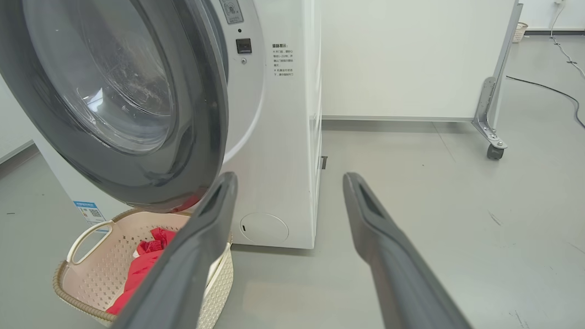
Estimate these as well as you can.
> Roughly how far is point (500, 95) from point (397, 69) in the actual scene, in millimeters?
About 359 mm, straight-line.
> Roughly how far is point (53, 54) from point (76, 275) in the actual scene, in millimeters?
About 384 mm, straight-line.
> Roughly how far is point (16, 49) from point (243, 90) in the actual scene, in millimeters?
About 384 mm, straight-line.
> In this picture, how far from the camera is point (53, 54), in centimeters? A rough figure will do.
Around 43 cm.
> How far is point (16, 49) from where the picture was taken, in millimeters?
410 mm from the camera.
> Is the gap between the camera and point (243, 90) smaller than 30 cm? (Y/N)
N.
